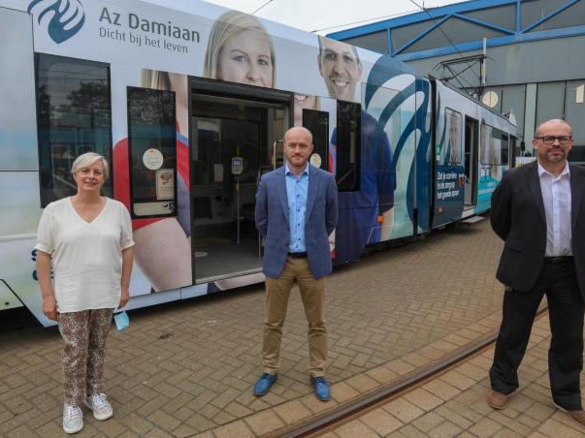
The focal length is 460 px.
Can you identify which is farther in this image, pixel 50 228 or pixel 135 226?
pixel 135 226

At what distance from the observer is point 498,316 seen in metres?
4.83

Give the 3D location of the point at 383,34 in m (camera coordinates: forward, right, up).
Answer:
(23.58, 4.71, 9.53)

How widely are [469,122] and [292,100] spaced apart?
646 cm

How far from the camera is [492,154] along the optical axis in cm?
1249

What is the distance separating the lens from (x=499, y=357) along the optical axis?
311 centimetres

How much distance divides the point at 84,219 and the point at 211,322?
7.35 feet

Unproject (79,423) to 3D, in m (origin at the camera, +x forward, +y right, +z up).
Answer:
(2.76, -1.27, -1.22)

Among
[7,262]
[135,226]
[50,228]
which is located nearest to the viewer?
[50,228]

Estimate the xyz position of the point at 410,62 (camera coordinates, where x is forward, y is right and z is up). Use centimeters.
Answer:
(2188, 568, 751)

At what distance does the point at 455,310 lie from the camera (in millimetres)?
5094

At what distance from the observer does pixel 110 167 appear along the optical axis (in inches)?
161

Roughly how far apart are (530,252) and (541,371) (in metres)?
1.28

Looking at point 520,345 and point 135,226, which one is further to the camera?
point 135,226

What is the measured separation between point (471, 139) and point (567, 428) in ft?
30.4

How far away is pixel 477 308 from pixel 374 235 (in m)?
2.11

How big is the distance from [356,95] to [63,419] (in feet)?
16.8

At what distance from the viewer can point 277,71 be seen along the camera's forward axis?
5287mm

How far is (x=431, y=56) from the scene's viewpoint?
2118 cm

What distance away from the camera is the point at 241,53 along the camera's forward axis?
4933mm

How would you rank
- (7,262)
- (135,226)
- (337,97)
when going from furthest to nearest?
(337,97)
(135,226)
(7,262)

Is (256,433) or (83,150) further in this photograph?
(83,150)

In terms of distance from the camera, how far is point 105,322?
2.86 meters
